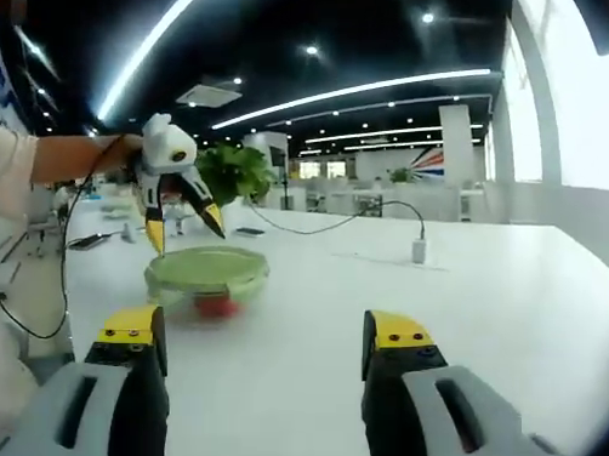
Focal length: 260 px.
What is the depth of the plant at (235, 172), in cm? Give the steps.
Actual size ≈ 16.7 cm
Opposite edges: (231, 146), (240, 196)
Size in the image = √((240 − 231)² + (196 − 146)²) = 51 px
Distance from the camera = focal length × actual size / size in the image = 260 × 16.7 / 51 = 85.1 cm
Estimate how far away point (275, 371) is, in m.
0.203
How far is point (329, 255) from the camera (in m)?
0.613
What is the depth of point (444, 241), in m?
0.624
